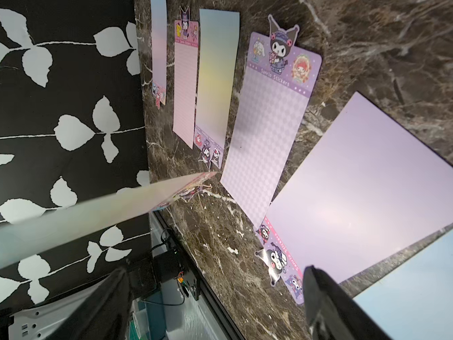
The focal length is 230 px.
Q: tcp to the flat lilac sheet at pixel (350,192) along the approach axis, how far
Report lengths in centimeters. Tell me briefly.
A: 9.2cm from the fingertips.
Q: Where is the flat lilac sheet at pixel (350,192) left-right relative to the gripper fingers, and how far? Report lengths in centimeters. Reply in plain English.
A: Roughly 11.2cm to the right for the flat lilac sheet at pixel (350,192).
